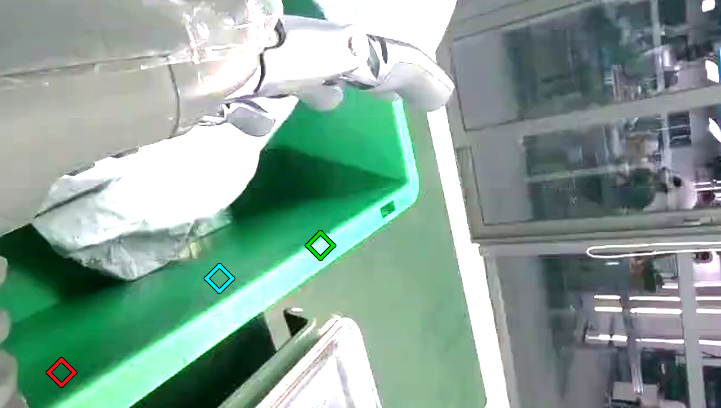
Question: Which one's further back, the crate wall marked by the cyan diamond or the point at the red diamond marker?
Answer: The crate wall marked by the cyan diamond

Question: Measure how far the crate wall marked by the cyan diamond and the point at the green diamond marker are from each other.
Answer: 58 mm

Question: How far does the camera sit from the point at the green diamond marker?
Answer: 259 mm

